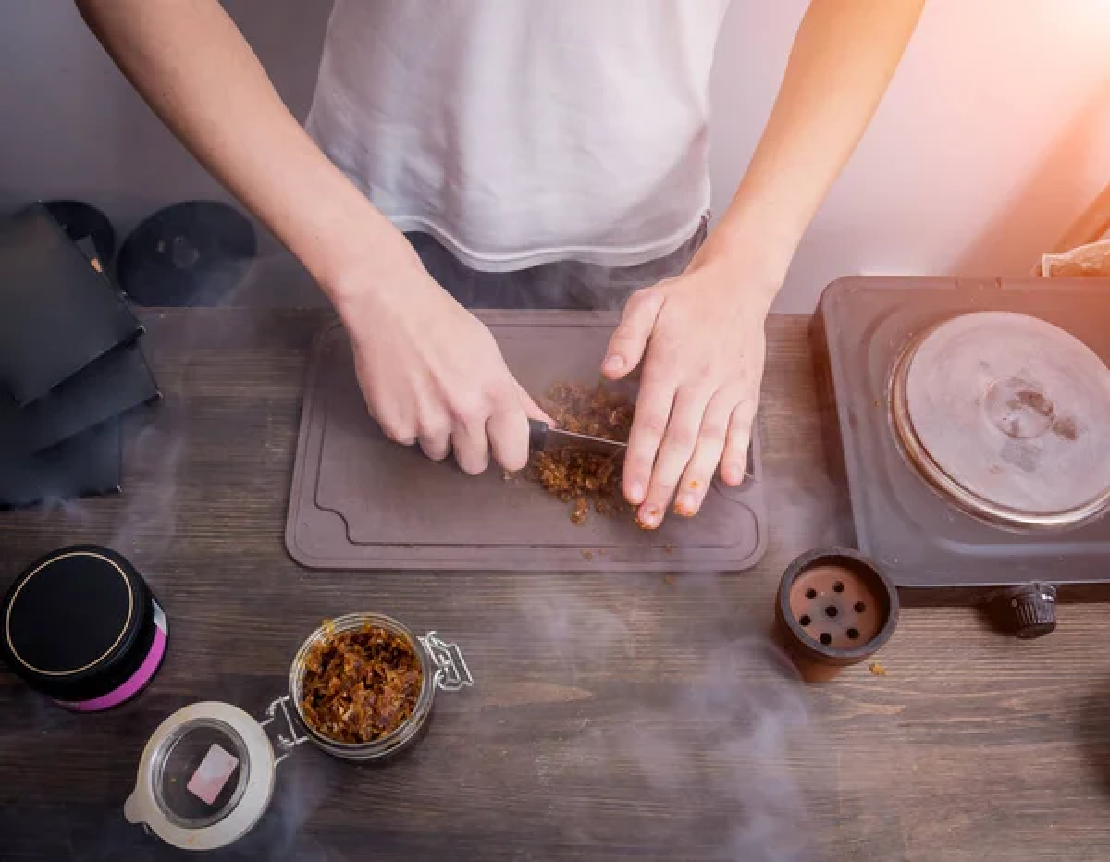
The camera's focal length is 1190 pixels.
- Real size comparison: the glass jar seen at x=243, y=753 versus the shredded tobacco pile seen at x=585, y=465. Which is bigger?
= glass jar
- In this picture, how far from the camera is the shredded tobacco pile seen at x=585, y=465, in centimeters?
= 81.8
